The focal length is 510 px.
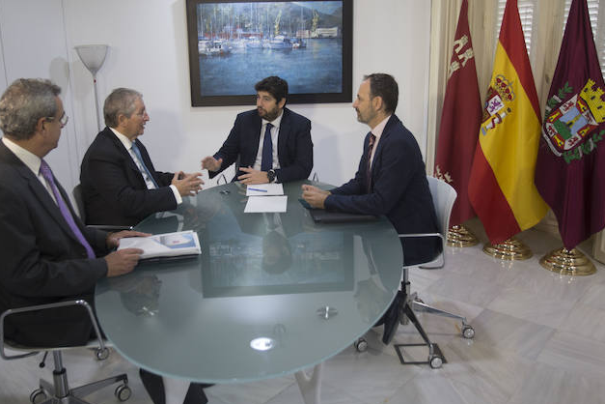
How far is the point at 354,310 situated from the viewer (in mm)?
1594

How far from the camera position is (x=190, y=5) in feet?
14.0

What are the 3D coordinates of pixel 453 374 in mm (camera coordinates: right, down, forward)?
(766, 870, 2662)

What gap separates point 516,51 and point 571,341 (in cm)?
212

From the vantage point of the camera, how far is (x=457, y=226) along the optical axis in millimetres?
4448

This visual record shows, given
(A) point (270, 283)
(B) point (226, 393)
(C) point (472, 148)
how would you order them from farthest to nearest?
1. (C) point (472, 148)
2. (B) point (226, 393)
3. (A) point (270, 283)

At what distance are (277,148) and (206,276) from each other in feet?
6.47

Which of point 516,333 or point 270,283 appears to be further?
point 516,333

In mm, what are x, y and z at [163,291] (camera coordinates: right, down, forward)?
(-472, 300, 1721)

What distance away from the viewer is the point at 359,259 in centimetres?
201

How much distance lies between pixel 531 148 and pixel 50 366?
3550 millimetres

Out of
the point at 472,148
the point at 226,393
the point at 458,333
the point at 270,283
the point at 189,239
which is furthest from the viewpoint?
the point at 472,148

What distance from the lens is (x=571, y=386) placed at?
2569mm

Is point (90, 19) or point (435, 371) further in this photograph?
point (90, 19)

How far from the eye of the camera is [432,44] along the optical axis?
14.1ft

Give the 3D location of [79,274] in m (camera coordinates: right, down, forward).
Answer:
(-0.78, 0.25, 1.77)

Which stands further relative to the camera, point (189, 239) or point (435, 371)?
point (435, 371)

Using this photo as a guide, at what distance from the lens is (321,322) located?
1524 millimetres

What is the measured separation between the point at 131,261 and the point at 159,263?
0.12 meters

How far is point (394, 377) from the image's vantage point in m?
2.63

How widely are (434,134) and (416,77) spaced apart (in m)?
0.57

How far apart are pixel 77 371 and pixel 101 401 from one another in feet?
1.10

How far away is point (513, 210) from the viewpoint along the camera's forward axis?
399cm
